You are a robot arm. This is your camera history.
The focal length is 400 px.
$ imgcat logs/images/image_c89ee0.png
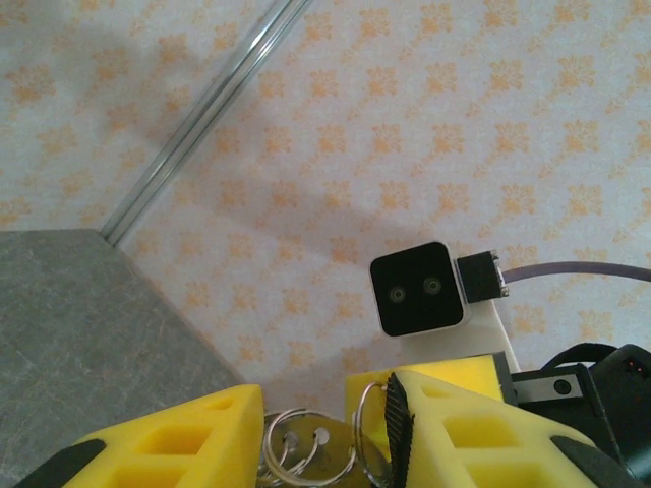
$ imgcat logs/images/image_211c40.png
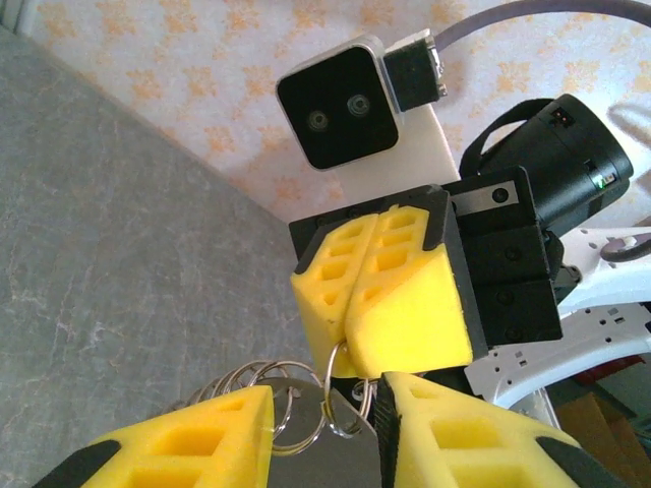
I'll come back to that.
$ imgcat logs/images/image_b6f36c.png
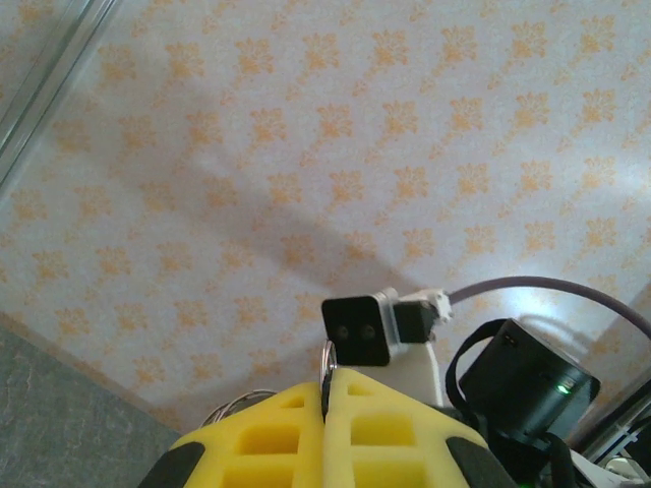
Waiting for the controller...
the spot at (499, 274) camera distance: 63.3 centimeters
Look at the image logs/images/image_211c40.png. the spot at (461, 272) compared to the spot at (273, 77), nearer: the spot at (461, 272)
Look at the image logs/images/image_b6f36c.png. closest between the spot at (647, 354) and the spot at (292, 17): the spot at (292, 17)
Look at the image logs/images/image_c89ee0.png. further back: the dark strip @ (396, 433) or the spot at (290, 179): the spot at (290, 179)
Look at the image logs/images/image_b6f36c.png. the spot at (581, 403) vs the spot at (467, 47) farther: the spot at (467, 47)
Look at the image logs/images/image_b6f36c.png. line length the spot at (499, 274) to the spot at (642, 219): 23.4 centimeters
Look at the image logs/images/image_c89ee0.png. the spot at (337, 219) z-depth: 67.7 centimeters
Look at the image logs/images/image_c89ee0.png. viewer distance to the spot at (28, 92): 44.8 centimeters
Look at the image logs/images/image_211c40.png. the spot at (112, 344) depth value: 38.4 centimeters
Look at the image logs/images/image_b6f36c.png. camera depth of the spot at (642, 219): 61.6 centimeters
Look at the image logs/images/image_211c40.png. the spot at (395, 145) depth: 16.5 centimeters
